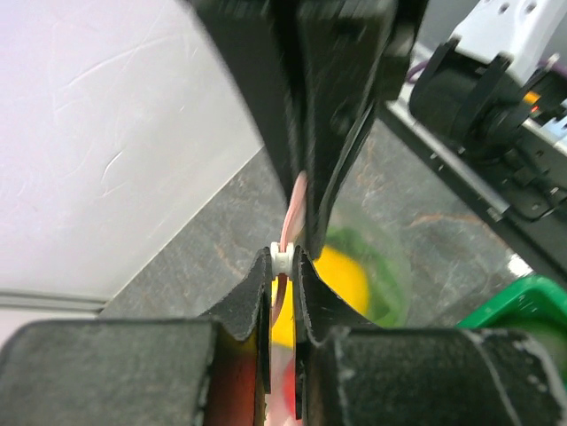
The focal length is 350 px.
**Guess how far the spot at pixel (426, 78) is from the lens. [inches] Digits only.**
12.1

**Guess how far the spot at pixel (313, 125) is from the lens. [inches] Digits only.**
4.5

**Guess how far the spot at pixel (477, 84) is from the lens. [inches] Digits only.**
10.9

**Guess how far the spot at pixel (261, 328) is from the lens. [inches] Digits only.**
2.8

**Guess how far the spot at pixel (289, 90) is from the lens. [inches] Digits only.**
4.1

